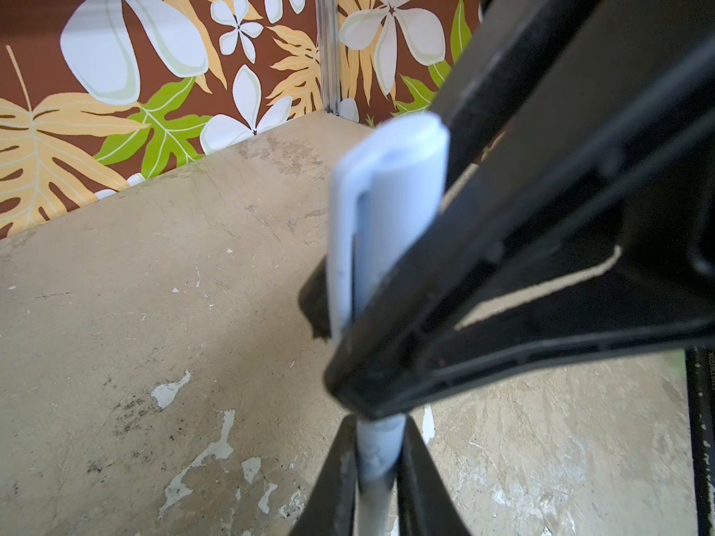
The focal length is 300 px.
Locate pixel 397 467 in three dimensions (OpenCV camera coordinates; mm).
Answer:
(11, 51, 81)

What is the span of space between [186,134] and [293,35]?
291 millimetres

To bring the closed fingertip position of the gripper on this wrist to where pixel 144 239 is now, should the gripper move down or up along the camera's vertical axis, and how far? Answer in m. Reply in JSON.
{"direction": "up", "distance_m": 0.084}

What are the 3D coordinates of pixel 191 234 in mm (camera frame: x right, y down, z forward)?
(-212, -41, 401)

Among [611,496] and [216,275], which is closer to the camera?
[611,496]

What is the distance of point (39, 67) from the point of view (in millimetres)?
383

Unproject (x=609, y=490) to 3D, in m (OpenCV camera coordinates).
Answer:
(0.188, 0.155, 0.213)

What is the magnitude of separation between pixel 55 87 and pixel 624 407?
0.710m

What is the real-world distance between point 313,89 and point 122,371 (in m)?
0.654

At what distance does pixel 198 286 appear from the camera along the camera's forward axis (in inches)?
13.42

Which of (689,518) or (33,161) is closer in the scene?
(689,518)

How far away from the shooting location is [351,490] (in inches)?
2.68

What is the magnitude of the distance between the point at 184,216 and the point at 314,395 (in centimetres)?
30.8

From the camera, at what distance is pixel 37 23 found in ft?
1.203

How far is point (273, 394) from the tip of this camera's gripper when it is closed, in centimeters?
19.1

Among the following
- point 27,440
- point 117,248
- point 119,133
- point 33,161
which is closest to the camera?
point 27,440

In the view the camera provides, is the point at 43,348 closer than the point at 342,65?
Yes

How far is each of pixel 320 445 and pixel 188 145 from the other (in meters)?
0.532

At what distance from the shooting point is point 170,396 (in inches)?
10.29

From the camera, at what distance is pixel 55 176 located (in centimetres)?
43.5

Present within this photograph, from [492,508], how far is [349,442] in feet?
0.647

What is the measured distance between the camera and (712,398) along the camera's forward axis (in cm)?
25.5

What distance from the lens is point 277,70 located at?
622mm

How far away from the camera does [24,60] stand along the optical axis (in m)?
0.372

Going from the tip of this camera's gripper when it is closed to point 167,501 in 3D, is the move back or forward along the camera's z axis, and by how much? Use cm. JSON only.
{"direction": "forward", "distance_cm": 11.9}

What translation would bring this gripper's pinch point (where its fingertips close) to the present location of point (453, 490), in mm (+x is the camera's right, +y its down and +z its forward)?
(65, 101, 121)

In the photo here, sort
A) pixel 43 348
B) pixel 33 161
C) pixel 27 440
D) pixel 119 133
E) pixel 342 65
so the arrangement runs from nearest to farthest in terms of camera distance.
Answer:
pixel 27 440, pixel 43 348, pixel 33 161, pixel 119 133, pixel 342 65
